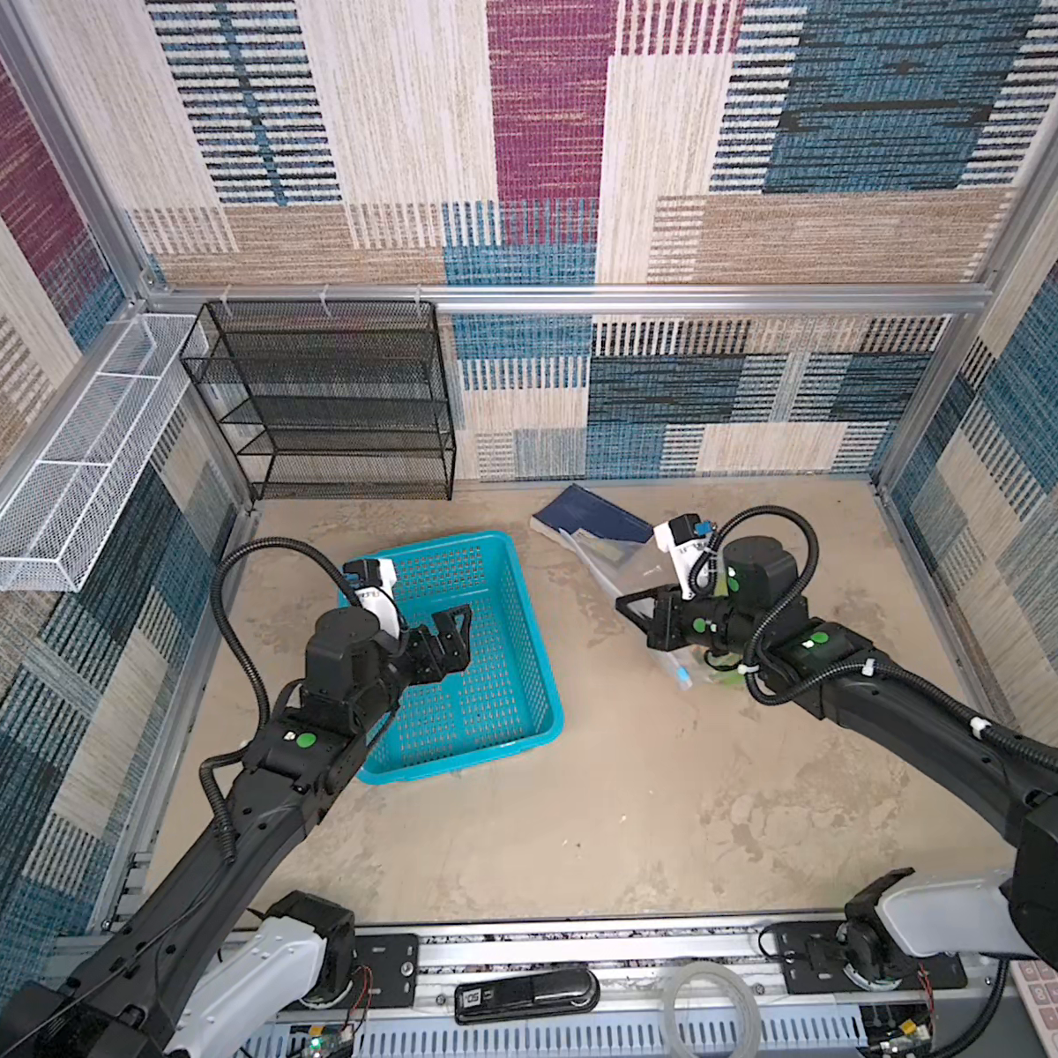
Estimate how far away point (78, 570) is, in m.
0.68
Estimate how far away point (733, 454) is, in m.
1.23
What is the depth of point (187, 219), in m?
0.88
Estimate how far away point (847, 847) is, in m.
0.83
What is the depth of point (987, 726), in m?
0.49
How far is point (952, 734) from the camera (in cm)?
50.0
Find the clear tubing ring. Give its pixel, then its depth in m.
(687, 968), 0.717 m
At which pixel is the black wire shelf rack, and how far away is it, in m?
(315, 400), 1.120 m
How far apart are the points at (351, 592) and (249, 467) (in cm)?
68.1
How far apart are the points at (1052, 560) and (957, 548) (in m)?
0.20
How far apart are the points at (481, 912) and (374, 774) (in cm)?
20.7
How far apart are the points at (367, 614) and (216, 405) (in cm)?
68.8
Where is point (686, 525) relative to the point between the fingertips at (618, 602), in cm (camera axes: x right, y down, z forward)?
6.5, -9.1, -8.0
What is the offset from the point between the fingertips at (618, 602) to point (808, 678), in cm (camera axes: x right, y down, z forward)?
14.6, 5.1, -21.2
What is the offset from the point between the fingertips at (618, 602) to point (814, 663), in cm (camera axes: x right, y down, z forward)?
14.9, 3.7, -21.7
